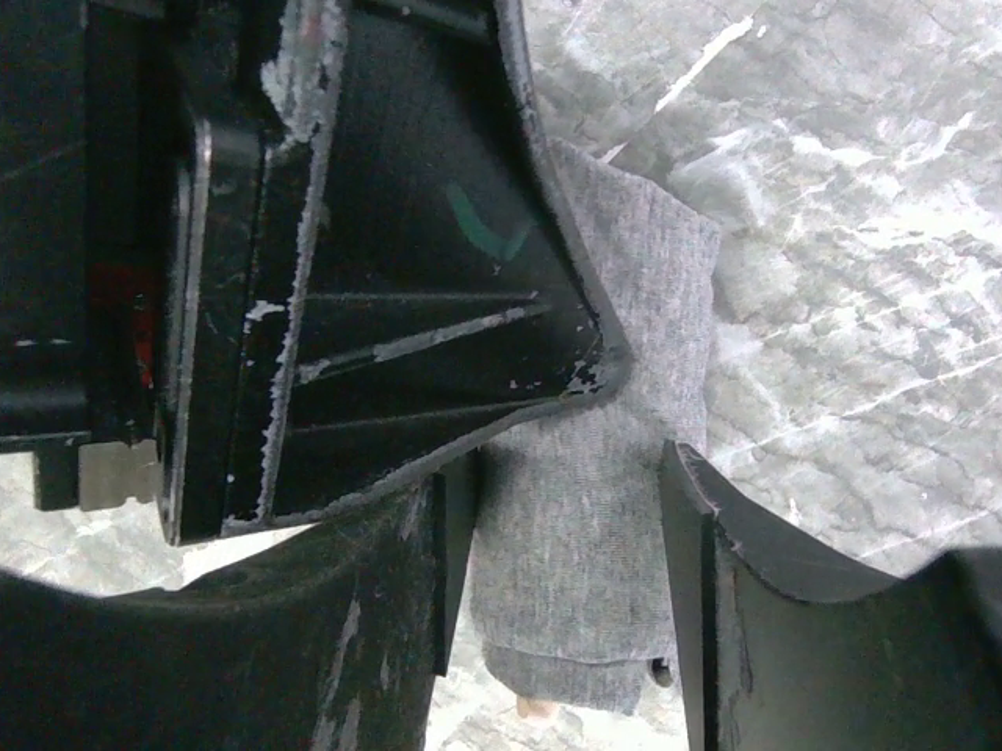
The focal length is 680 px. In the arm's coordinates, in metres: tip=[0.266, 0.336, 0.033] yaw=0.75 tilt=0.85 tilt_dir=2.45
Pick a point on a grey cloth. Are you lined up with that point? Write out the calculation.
Grey cloth: at (567, 567)
Where the gripper would land if lowered straight down: (570, 457)
Error right in the picture ≈ 0.000 m
Error up in the picture ≈ -0.023 m
Picture right, in the arm's axes = (cos(yaw), sin(yaw)) = (cos(0.75), sin(0.75)) = (0.732, 0.682)
Picture up, in the arm's axes = (-sin(yaw), cos(yaw)) = (-0.682, 0.732)
Move = error right * picture right + error up * picture up = 0.000 * (0.732, 0.682) + (-0.023) * (-0.682, 0.732) = (0.016, -0.017) m
Target = tip + move = (0.266, 0.336) + (0.016, -0.017) = (0.282, 0.319) m
Distance to move = sqrt(0.016^2 + (-0.017)^2) = 0.023 m
Lined up (within 0.02 m)? 0.023 >= 0.02, so no
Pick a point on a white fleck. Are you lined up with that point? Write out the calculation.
White fleck: at (728, 32)
Where the gripper would land if lowered straight down: (570, 457)
Error right in the picture ≈ 0.033 m
Error up in the picture ≈ 0.100 m
Picture right, in the arm's axes = (cos(yaw), sin(yaw)) = (cos(0.75), sin(0.75)) = (0.732, 0.682)
Picture up, in the arm's axes = (-sin(yaw), cos(yaw)) = (-0.682, 0.732)
Move = error right * picture right + error up * picture up = 0.033 * (0.732, 0.682) + 0.100 * (-0.682, 0.732) = (-0.044, 0.096) m
Target = tip + move = (0.266, 0.336) + (-0.044, 0.096) = (0.222, 0.432) m
Distance to move = sqrt((-0.044)^2 + 0.096^2) = 0.106 m
Lined up (within 0.02 m)? 0.106 >= 0.02, so no
